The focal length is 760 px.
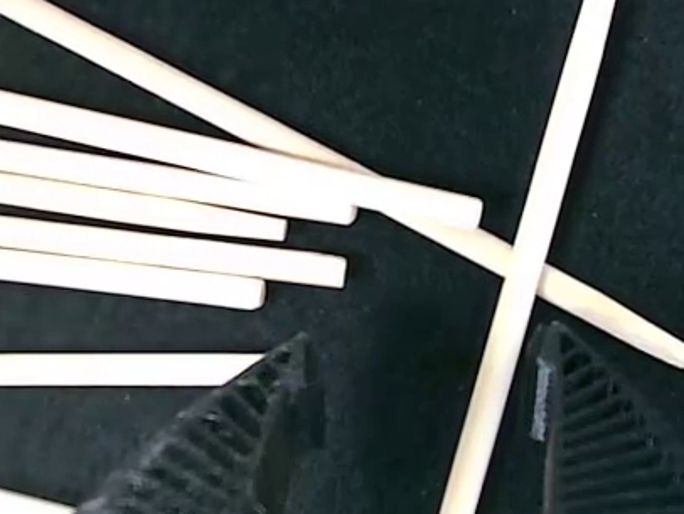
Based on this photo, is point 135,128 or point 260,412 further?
point 135,128

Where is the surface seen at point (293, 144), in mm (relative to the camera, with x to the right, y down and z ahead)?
(-9, -20, 136)

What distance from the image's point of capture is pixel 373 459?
0.454 ft

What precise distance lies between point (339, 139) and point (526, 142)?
34 millimetres

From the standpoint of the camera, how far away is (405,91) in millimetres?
138

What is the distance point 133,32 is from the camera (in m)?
0.141

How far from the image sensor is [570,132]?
133 millimetres

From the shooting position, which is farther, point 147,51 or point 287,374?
point 147,51

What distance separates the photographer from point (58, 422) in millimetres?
142

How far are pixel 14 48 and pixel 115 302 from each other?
1.94 inches

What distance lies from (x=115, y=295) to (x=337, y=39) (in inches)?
2.42

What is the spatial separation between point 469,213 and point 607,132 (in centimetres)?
3.1

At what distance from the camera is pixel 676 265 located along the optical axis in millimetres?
136

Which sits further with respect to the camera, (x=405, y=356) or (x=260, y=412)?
(x=405, y=356)

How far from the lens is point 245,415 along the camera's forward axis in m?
0.107

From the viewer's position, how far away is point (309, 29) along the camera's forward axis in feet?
0.457

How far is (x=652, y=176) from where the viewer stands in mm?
136

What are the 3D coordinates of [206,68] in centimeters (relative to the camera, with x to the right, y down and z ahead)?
(-2.4, -3.4, 14.0)

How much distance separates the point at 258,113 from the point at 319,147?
1.2cm

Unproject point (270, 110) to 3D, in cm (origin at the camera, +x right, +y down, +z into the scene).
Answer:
(-1.3, -2.7, 13.9)
